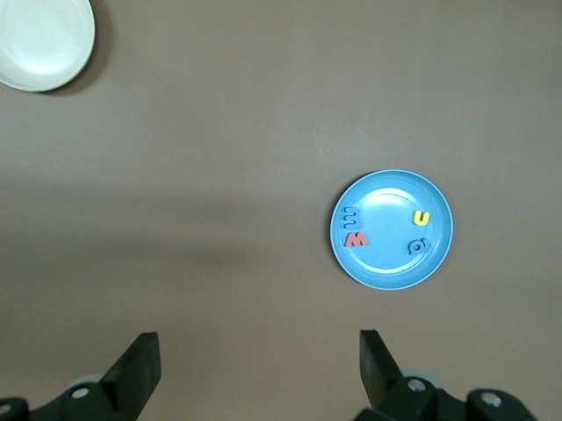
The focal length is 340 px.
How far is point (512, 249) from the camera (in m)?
0.565
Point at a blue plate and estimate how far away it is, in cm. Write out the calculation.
Pixel: (391, 227)
Edges: (330, 229), (452, 229)
Apparent size = 452 - 330 = 122 px
Physical size ~ 19.5 cm
Depth = focal length * physical size / apparent size = 340 * 19.5 / 122 = 54.3 cm
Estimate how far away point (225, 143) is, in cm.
55.4
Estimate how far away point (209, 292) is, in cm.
58.2
